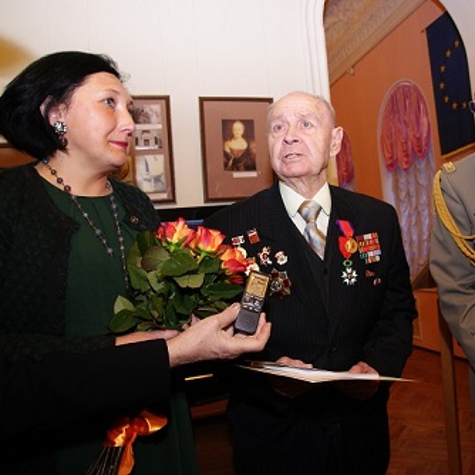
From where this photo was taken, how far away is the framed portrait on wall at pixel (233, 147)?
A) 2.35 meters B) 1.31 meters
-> A
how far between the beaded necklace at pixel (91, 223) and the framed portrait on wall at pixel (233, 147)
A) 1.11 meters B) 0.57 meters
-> A
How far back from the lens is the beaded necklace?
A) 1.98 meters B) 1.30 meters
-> B
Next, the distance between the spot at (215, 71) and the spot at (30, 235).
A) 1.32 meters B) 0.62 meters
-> A
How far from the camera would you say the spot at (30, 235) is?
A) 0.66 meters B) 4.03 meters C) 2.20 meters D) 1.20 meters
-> D
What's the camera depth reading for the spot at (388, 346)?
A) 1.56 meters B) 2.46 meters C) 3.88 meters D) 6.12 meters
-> A
